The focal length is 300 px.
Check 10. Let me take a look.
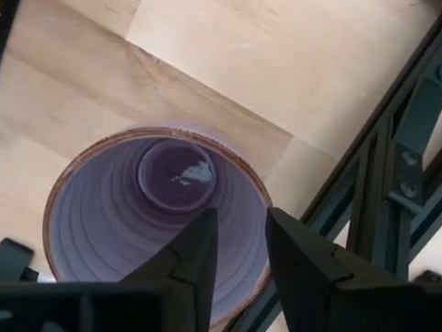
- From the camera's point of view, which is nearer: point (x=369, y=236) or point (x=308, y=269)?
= point (x=308, y=269)
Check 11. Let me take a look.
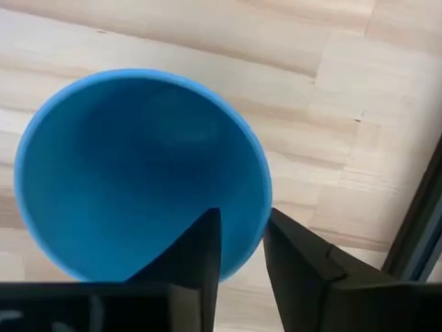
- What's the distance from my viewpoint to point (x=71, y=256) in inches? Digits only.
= 3.8
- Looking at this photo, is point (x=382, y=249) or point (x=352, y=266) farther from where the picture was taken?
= point (x=382, y=249)
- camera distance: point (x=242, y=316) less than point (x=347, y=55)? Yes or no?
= No.
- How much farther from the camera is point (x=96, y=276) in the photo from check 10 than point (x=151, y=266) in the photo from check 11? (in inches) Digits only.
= 2.5
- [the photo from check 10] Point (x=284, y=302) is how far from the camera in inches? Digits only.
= 3.4
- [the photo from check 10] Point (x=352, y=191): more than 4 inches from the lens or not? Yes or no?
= Yes.
